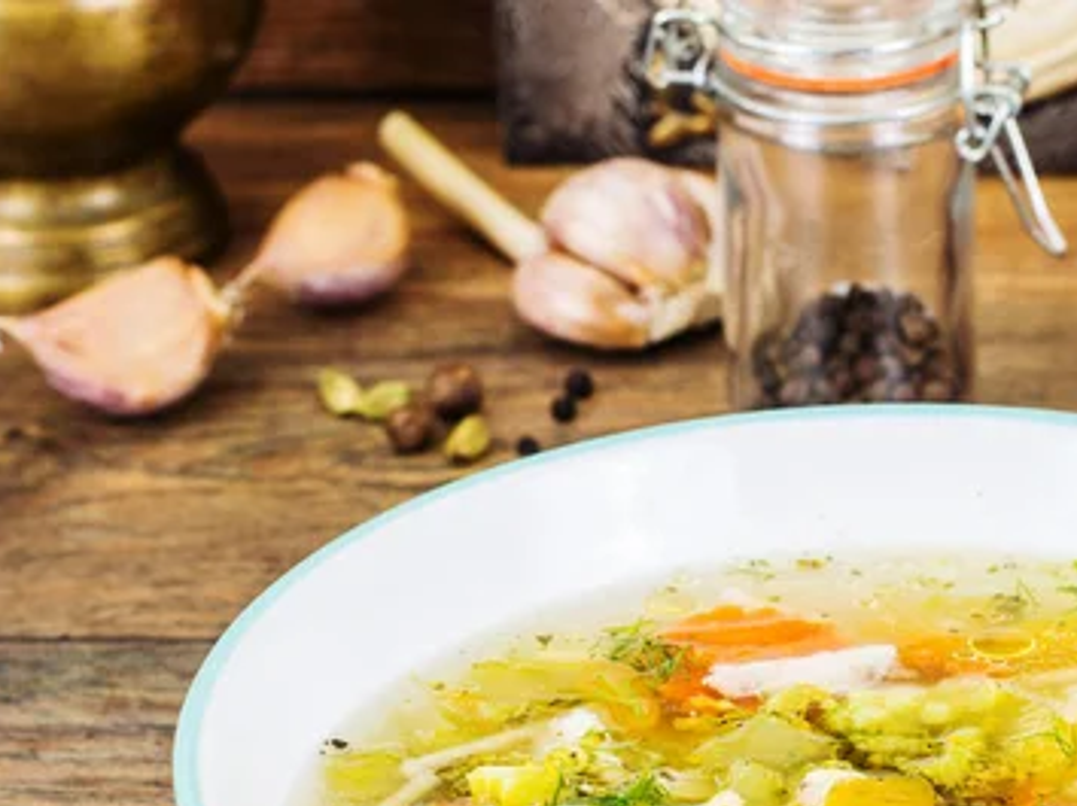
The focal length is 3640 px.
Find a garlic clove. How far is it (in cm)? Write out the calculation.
Position in the image: (634, 223)
Endpoints: (552, 196), (710, 247)
Apparent size = sqrt((710 - 552)**2 + (247 - 196)**2) = 166 px
Physical size ~ 3.5 cm
Depth = focal length * physical size / apparent size = 3640 * 3.5 / 166 = 76.7 cm
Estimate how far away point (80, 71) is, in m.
0.767
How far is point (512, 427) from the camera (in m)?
0.741
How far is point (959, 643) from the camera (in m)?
0.599
